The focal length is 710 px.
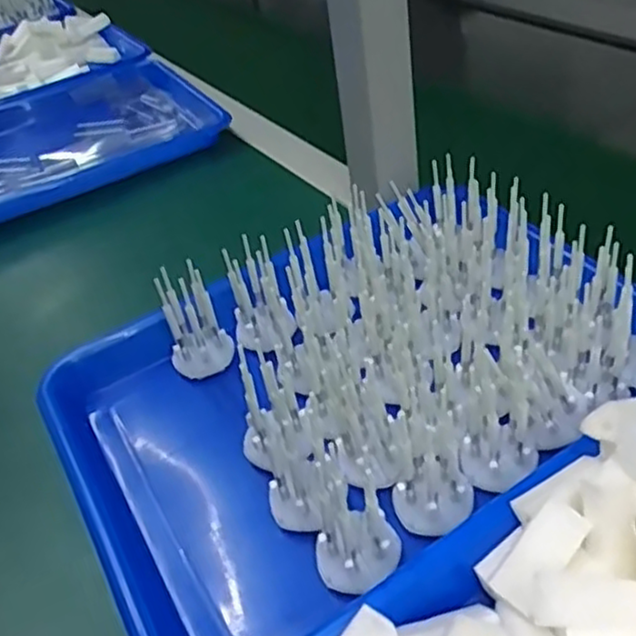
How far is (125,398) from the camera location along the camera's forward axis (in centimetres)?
44.9

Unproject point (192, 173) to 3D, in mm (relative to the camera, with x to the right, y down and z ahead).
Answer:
(-120, -138, 671)

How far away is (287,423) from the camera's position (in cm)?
38.7

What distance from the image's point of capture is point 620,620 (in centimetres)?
25.3

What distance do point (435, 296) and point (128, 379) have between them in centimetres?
19.9

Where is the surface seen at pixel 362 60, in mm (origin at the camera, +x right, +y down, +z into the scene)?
(30, -177, 475)

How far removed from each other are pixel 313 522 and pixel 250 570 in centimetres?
3.7

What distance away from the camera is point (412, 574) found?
1.001ft

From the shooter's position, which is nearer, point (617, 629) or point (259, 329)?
point (617, 629)

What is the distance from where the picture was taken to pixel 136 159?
2.204ft

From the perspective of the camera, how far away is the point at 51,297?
57.4 centimetres

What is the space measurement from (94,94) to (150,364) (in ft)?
1.622

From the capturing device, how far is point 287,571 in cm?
34.6

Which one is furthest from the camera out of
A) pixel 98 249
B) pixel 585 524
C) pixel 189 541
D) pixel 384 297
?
pixel 98 249

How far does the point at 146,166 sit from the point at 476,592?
0.509 m

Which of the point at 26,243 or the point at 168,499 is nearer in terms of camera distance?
the point at 168,499

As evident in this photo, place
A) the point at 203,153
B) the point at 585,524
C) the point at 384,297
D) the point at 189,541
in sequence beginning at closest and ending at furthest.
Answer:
the point at 585,524 < the point at 189,541 < the point at 384,297 < the point at 203,153

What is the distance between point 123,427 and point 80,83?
56.0cm

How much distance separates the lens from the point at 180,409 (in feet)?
1.445

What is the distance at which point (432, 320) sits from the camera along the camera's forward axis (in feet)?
1.404

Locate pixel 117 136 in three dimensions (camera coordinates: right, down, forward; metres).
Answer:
(-0.208, -0.189, 0.730)

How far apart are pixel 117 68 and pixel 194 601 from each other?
27.79 inches

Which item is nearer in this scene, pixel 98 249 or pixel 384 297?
pixel 384 297
